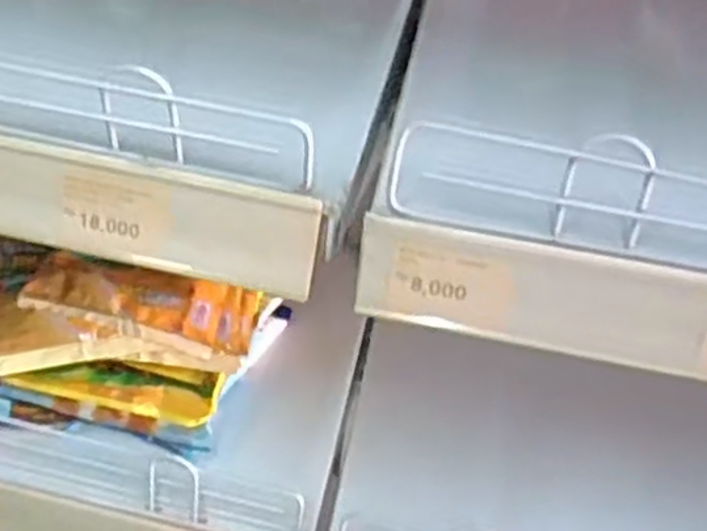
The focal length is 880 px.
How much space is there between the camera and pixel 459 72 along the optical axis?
2.009ft

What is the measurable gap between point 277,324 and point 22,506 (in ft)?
0.73

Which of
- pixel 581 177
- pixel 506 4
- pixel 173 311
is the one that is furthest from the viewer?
pixel 506 4

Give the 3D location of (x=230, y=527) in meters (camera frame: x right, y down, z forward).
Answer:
(-0.078, 0.165, 0.553)

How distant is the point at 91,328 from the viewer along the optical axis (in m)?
0.53

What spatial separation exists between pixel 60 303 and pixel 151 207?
208mm

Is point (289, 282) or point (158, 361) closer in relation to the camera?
point (289, 282)

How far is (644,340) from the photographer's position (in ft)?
1.14

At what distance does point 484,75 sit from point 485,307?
12.39 inches

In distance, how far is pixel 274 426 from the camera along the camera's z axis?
618 mm

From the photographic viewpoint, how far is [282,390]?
0.64 metres

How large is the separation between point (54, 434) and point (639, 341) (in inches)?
15.13

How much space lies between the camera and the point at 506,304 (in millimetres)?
350

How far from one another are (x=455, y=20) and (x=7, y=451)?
0.41 metres

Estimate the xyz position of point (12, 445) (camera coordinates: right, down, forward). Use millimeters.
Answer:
(-221, 117, 562)

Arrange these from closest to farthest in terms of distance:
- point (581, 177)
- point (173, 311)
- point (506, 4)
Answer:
point (581, 177) → point (173, 311) → point (506, 4)

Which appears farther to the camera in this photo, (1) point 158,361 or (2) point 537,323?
(1) point 158,361

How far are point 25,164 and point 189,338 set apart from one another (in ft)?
0.63

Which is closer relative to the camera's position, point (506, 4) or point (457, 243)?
point (457, 243)

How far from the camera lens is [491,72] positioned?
0.62 metres

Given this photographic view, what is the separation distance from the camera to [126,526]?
0.56m

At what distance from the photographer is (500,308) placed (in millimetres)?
351

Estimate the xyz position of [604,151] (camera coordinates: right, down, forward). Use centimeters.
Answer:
(9.2, -4.2, 32.5)
